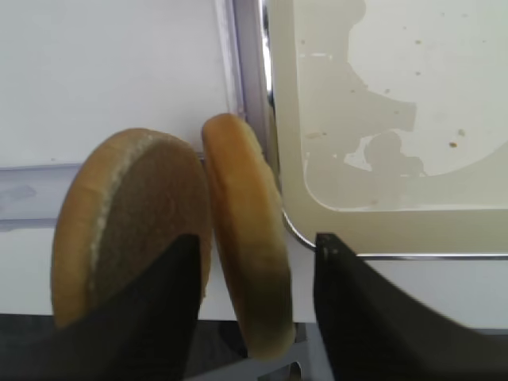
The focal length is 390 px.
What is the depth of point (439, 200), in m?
0.179
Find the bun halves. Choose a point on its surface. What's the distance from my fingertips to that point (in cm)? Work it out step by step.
Where the fingertips would meet: pixel (258, 261), depth ≈ 12.1 cm
Bun halves: pixel (246, 238), depth ≈ 10.7 cm
Ahead = object depth - fingertip depth = 10.7 - 12.1 = -1.4 cm
Right of the fingertips ≈ -0.3 cm
Down from the fingertips ≈ -1.0 cm
Distance = √(ahead² + right² + down²) = √((-1.4)² + (-0.3)² + (-1.0)²) = 1.7 cm
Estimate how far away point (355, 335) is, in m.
0.079
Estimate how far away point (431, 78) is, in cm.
16.1
